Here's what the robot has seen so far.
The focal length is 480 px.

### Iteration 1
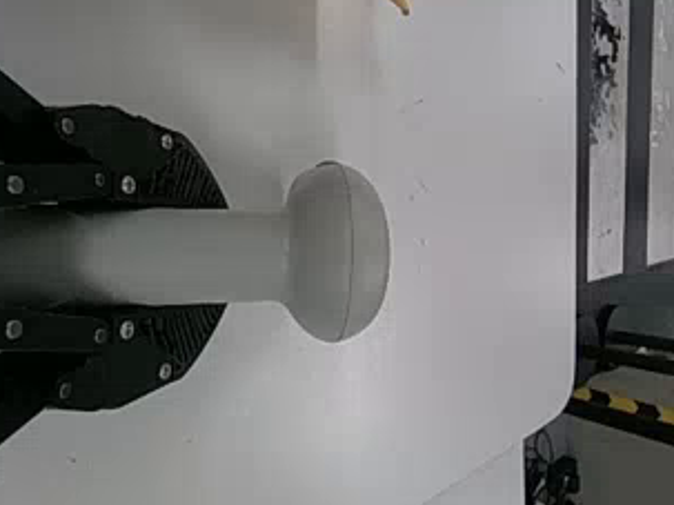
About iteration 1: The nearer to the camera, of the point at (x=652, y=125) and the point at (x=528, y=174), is the point at (x=528, y=174).

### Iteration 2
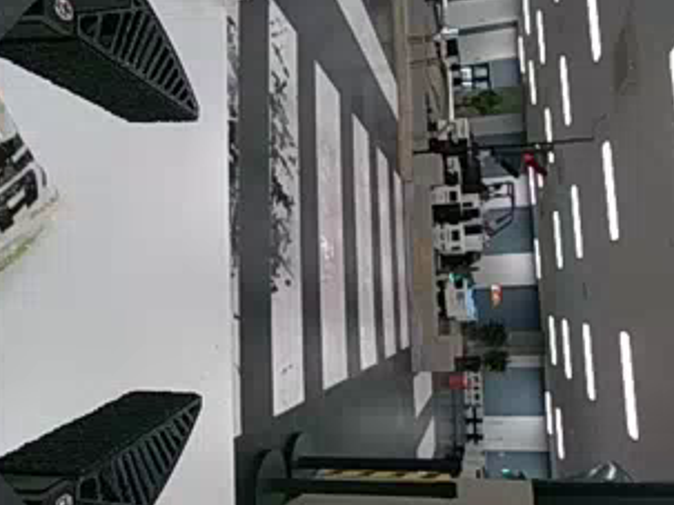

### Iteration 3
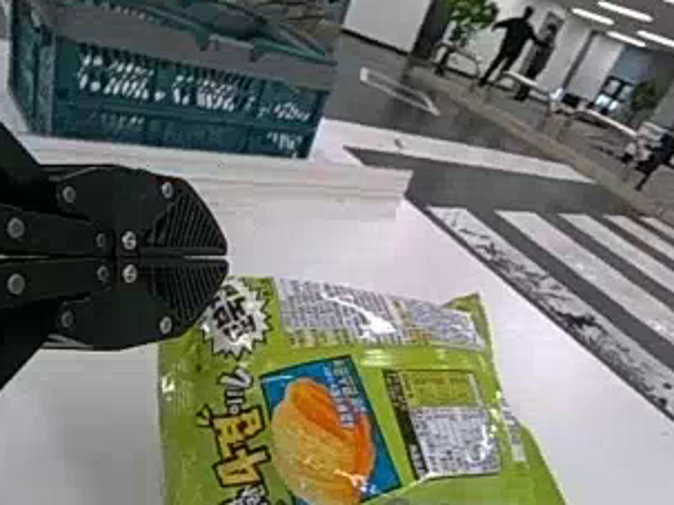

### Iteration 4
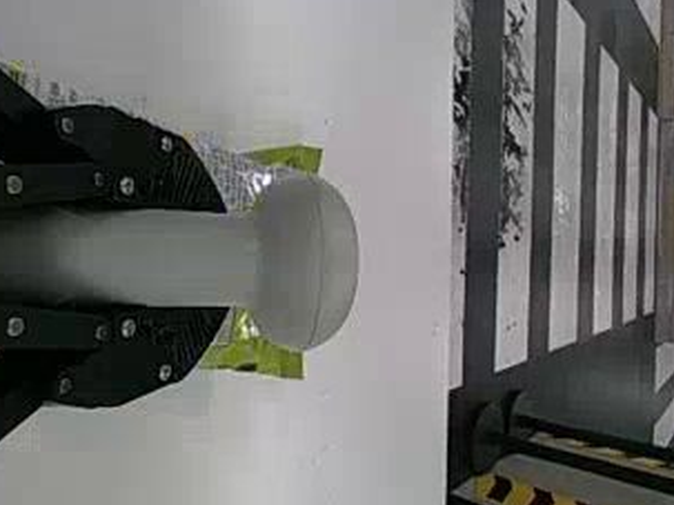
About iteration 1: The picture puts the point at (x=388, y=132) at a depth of 28.8 cm.
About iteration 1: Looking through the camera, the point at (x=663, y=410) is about 176.4 cm away.
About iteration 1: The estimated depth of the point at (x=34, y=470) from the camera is 19.1 cm.
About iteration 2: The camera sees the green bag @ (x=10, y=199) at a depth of 29.2 cm.
